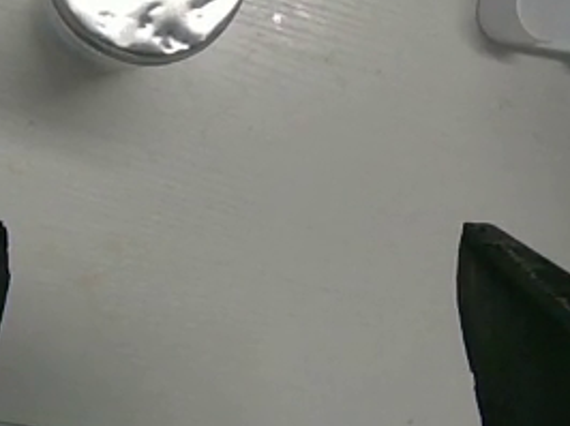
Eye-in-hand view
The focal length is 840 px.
<question>If you stretched a string from point (41, 187) straight to point (421, 127), how long would it be in millimetres? Reply in plain English.</question>
<answer>approx 188 millimetres</answer>
<question>dist point (562, 43) to point (309, 142) in millimetres? Reply in plain English.</question>
<answer>143 millimetres</answer>
<question>What's the distance from my viewpoint to point (54, 315) in millimetres? Reply in plain English.</question>
<answer>About 383 millimetres.</answer>
<question>How far is point (337, 48) from point (538, 155) in millimetres? Reply in plain English.</question>
<answer>~127 millimetres</answer>
<question>depth of point (41, 187)
[millimetres] Reply in plain English.</question>
<answer>374 millimetres, roughly.</answer>
<question>Guess how far point (538, 155) is from the lens. [millimetres] Reply in plain English.</question>
<answer>450 millimetres.</answer>
